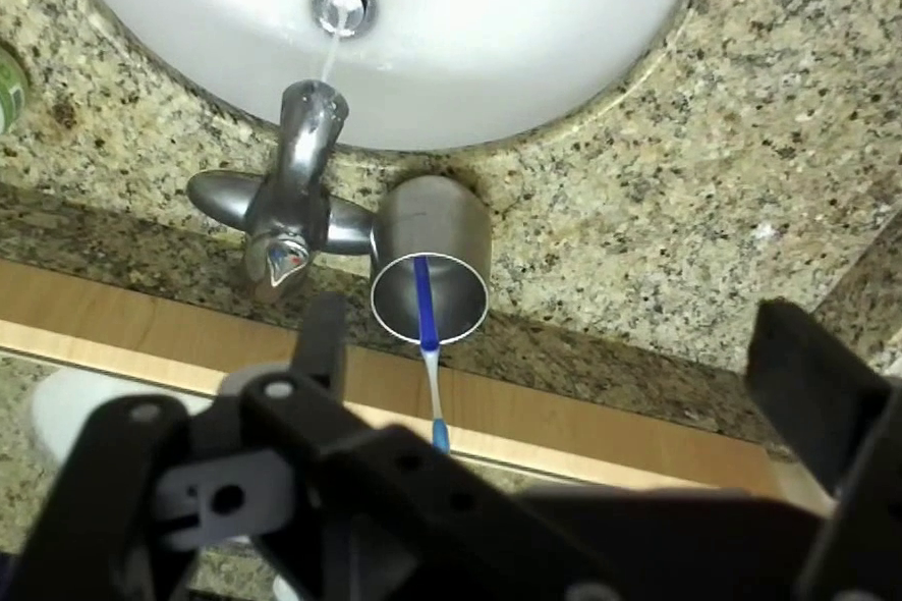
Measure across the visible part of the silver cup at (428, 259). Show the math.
Actual size ≈ 8.1 cm
Edge pixels: (371, 259), (489, 261)
Size in the image = √((489 − 371)² + (261 − 259)²) = 118 px
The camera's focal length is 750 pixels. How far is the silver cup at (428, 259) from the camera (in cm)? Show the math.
Distance = focal length × actual size / size in the image = 750 × 8.1 / 118 = 51.5 cm
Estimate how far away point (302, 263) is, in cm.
47.7
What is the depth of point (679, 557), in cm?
8.5
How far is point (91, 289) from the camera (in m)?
0.531
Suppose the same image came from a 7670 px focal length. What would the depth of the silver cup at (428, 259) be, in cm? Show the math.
Distance = focal length × actual size / size in the image = 7670 × 8.1 / 118 = 526.5 cm
